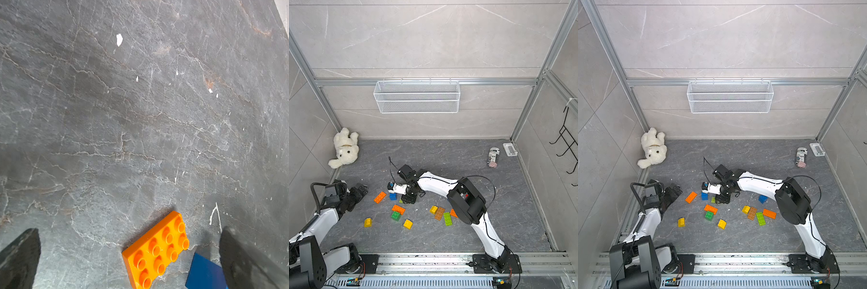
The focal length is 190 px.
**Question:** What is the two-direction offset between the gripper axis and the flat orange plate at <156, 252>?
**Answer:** 0.9 inches to the right / 2.7 inches down

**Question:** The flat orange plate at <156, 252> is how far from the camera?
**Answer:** 6.3 inches

